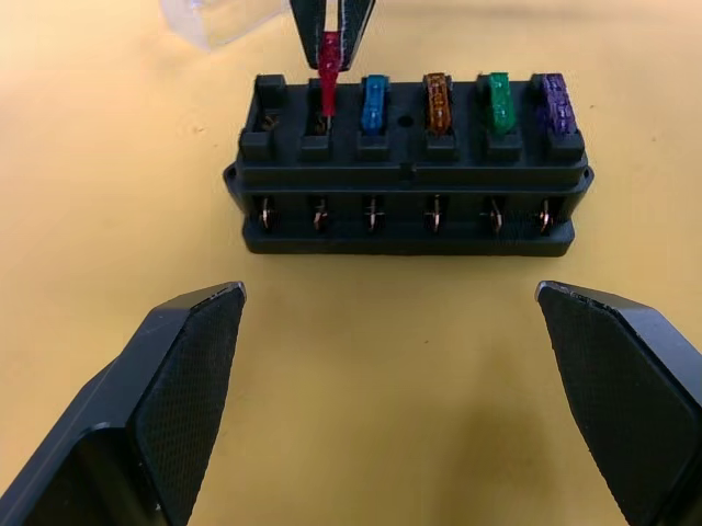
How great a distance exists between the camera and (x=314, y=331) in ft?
0.375

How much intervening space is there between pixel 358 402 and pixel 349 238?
0.045 metres

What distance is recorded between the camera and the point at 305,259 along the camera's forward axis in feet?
0.426

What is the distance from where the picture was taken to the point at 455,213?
0.119 meters

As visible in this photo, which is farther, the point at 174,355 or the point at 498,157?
the point at 498,157

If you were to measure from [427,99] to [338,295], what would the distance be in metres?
0.059

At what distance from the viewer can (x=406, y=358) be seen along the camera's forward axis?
4.26 inches

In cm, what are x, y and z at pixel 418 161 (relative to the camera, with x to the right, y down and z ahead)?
(1.7, -2.4, 11.0)

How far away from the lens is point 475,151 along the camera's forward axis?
11.1 cm

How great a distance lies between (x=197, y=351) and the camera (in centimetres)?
7.4

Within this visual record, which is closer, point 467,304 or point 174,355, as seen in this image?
point 174,355

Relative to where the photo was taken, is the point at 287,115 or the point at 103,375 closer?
the point at 103,375

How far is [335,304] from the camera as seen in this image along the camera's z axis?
0.393 ft

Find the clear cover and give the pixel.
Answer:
(225, 18)

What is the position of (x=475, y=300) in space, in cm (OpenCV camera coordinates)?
(3.4, 1.2, 11.7)

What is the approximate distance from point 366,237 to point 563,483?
0.244ft

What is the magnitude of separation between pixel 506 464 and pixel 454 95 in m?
0.096

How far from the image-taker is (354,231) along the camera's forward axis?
12.4cm
